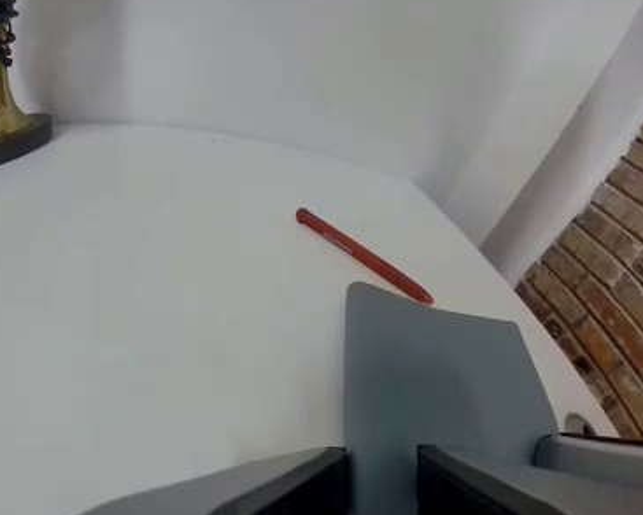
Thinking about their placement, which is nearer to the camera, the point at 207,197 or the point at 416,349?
the point at 416,349

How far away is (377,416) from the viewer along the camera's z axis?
0.12 m

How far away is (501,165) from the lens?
0.45m

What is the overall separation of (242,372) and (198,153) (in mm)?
294

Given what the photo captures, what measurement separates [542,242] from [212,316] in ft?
2.22

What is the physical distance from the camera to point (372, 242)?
0.884ft

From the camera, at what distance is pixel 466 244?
36.9 centimetres

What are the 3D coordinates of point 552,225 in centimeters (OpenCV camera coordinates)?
(51.8, -10.1, 47.2)

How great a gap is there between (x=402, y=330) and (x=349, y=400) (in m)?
0.06

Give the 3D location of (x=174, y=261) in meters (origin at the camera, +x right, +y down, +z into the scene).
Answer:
(-0.097, 0.000, 0.173)

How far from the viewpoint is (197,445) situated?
91 millimetres

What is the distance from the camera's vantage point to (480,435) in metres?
0.11

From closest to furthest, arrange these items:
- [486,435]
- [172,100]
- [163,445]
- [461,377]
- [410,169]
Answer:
[163,445] < [486,435] < [461,377] < [172,100] < [410,169]

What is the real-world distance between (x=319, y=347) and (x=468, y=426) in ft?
0.32

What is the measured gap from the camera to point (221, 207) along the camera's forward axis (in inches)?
9.44

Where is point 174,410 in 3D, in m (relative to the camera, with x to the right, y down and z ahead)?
(-0.068, 0.063, 0.101)

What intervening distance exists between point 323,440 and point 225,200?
0.714ft

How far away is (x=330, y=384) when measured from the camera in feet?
0.43

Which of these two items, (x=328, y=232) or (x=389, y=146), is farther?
(x=389, y=146)

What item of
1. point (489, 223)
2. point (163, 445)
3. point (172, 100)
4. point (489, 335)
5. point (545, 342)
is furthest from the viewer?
point (489, 223)

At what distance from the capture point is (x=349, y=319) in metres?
0.16

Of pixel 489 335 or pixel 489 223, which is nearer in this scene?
pixel 489 335

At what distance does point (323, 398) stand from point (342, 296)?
0.264ft
